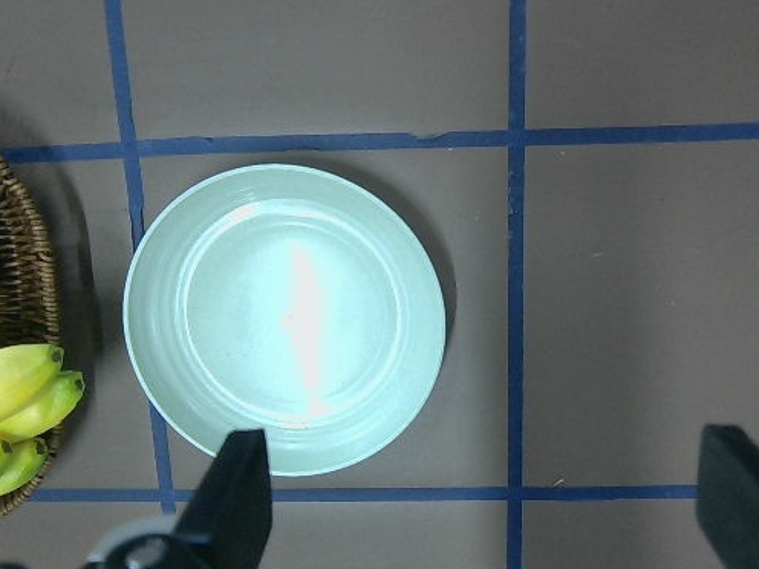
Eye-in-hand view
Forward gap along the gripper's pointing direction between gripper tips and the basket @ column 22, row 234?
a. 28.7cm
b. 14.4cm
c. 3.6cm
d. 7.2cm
a
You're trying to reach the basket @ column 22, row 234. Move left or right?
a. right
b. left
b
